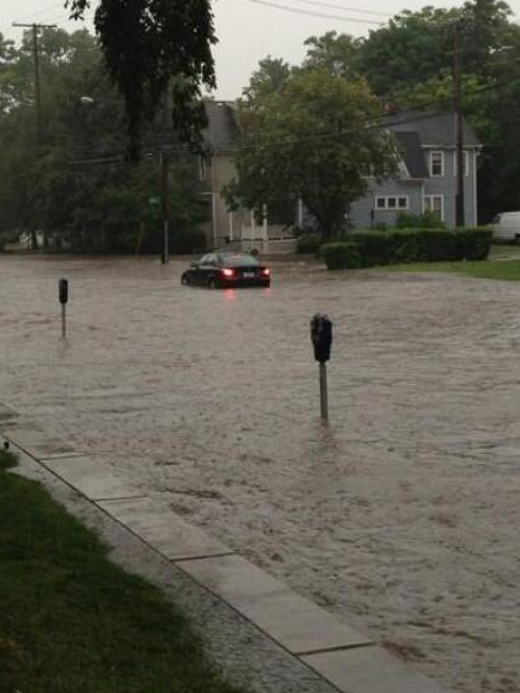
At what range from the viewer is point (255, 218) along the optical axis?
75.5 metres

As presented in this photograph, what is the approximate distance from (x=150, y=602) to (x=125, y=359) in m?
14.7

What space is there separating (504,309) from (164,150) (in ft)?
142

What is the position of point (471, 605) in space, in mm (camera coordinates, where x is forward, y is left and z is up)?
(7391, -1251, -1529)

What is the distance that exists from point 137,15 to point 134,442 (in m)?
4.44

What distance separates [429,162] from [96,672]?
74.4 m

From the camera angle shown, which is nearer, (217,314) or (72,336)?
(72,336)

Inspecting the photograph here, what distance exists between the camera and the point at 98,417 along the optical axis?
48.8ft

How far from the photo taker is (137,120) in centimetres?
1217

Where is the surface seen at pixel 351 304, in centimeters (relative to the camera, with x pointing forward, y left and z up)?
(3414, -251, 115)

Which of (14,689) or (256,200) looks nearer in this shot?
(14,689)

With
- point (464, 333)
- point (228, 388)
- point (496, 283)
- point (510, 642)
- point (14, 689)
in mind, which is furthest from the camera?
point (496, 283)

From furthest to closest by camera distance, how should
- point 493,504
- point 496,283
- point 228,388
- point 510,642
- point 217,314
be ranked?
point 496,283 → point 217,314 → point 228,388 → point 493,504 → point 510,642

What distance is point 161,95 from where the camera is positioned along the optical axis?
1249 centimetres

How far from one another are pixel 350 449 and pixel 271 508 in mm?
2676

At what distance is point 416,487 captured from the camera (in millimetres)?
10721

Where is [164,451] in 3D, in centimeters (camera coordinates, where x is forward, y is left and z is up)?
(1271, 97, -107)

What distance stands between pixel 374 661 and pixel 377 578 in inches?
70.8

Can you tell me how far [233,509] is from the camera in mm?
10059

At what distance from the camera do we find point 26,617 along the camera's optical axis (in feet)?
20.4

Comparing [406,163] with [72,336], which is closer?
[72,336]

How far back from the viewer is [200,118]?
12589 millimetres

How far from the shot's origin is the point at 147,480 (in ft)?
36.9
